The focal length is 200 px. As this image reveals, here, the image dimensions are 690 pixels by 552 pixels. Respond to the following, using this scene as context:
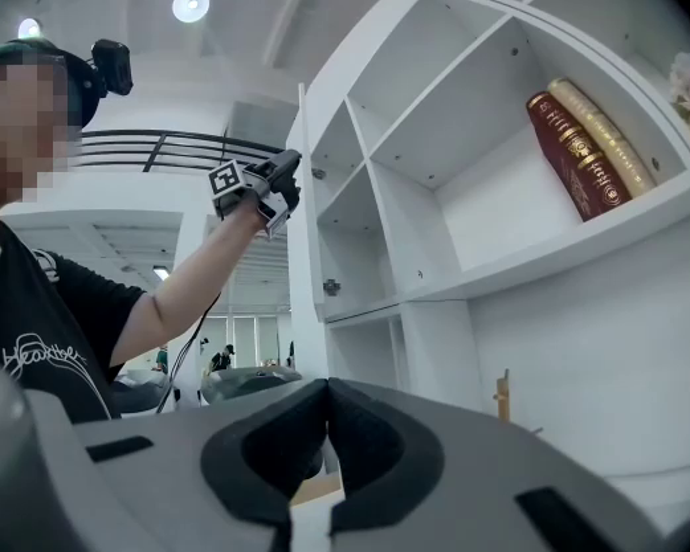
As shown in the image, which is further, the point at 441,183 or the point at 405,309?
the point at 441,183

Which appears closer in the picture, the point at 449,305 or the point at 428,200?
the point at 449,305

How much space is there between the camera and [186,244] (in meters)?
1.33

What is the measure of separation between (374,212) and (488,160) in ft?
1.11

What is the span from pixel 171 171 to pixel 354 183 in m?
2.43

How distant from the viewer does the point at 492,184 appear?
38.7 cm

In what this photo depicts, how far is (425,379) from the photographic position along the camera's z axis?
282 millimetres

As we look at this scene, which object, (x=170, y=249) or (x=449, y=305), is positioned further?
(x=170, y=249)

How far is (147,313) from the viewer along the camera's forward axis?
0.817ft

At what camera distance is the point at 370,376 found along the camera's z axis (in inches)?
20.80

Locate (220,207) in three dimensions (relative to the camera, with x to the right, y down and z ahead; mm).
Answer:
(-225, -128, 316)

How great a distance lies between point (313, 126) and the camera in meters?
1.42

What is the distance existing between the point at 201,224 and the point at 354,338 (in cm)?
166.7

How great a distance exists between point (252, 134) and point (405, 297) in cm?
415.1

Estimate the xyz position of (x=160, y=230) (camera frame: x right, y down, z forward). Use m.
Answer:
(-2.305, -0.596, 1.916)

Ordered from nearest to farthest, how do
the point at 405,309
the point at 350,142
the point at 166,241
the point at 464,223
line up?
1. the point at 405,309
2. the point at 464,223
3. the point at 350,142
4. the point at 166,241

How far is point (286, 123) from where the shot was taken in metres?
3.02

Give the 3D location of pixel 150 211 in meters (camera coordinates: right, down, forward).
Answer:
(-1.669, -0.586, 1.244)

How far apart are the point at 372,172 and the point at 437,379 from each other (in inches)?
15.91

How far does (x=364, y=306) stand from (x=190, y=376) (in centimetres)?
142.3

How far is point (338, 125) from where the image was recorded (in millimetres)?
595

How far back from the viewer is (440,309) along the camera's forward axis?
356 millimetres

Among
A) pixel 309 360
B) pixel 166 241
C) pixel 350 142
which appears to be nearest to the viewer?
pixel 350 142
